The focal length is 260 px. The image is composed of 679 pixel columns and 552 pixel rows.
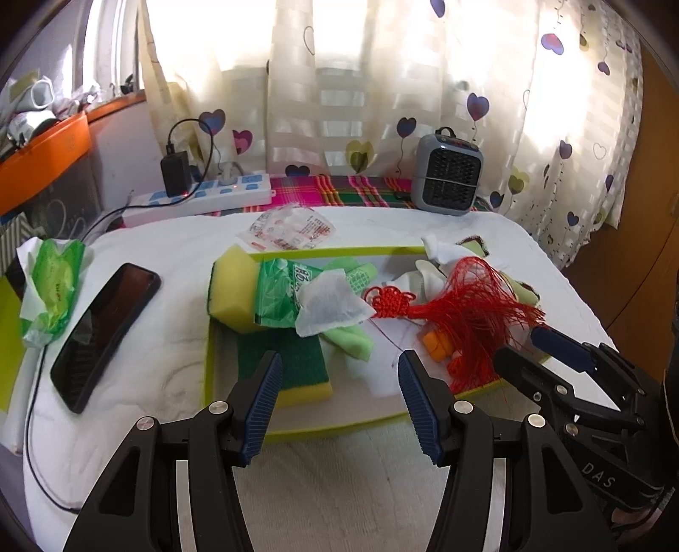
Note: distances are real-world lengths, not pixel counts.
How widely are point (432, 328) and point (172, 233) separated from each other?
0.318 meters

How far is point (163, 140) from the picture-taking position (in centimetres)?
33.0

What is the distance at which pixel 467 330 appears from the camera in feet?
0.597

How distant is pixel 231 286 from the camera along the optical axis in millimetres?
168

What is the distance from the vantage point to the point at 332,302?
0.581 feet

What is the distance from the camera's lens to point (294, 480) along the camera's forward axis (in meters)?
0.130

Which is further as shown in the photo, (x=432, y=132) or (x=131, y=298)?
(x=432, y=132)

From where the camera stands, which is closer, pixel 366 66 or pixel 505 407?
pixel 505 407

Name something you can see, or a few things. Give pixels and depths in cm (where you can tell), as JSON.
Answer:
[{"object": "lime-green tray", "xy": [339, 424]}, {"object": "black phone", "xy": [101, 327]}, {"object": "white sachet", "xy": [331, 304], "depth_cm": 17.6}, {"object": "crinkled plastic packet", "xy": [288, 231], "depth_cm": 29.1}, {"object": "yellow sponge", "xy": [231, 289], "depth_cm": 16.7}, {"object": "small grey heater", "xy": [447, 176], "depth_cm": 36.3}]

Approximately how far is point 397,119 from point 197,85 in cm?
34.3

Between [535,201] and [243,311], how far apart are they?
2.816ft

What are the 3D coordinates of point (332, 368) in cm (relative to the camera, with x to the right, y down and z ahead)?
(-0.5, 5.8, 18.5)

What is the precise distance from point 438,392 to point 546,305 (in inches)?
12.09

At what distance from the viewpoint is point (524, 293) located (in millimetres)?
191

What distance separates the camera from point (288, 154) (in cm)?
42.2

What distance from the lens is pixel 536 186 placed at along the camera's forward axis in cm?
54.8

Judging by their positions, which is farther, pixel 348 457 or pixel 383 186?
pixel 383 186

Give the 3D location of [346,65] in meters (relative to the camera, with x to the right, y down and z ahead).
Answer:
(0.014, -0.381, 0.327)
